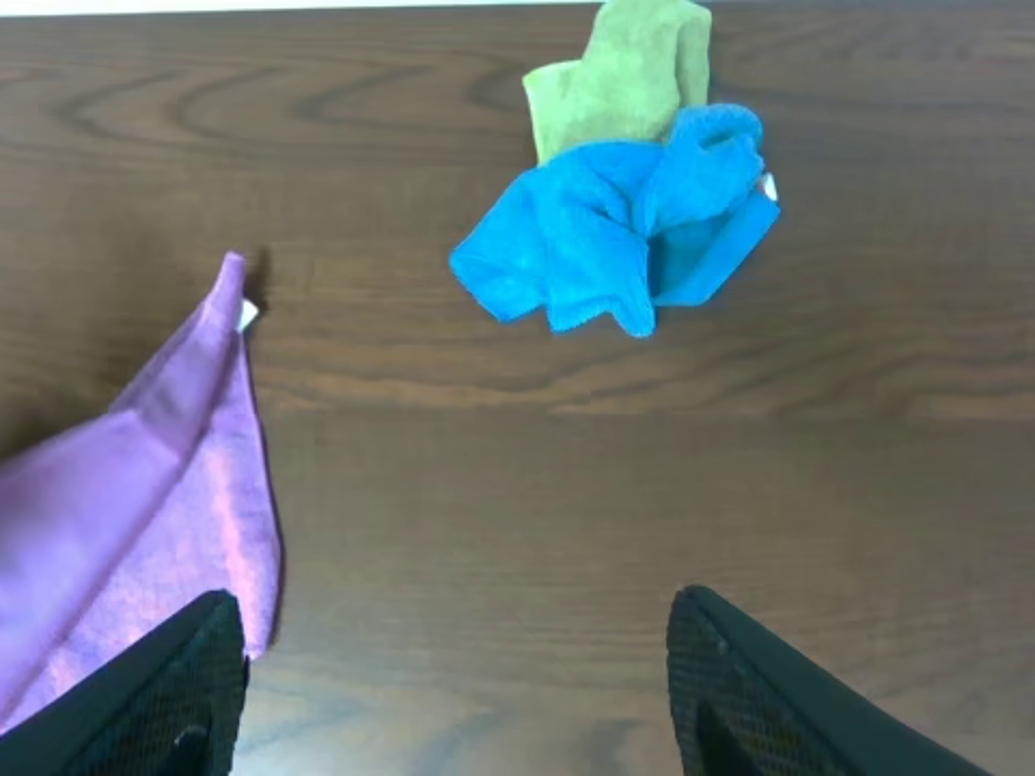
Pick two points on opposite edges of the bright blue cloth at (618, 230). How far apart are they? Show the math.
Actual size ≈ 12.3 cm
Edge pixels: (588, 145), (653, 328)
Size in the image = √((653 − 588)² + (328 − 145)²) = 194 px
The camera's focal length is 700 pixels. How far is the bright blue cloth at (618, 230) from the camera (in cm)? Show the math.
Distance from the camera = focal length × actual size ÷ size in the image = 700 × 12.3 ÷ 194 = 44.4 cm
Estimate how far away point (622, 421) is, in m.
0.45
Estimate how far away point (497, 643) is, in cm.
40.9
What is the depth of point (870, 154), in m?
0.50
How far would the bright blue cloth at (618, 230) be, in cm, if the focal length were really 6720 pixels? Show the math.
Distance from the camera = focal length × actual size ÷ size in the image = 6720 × 12.3 ÷ 194 = 426.1 cm
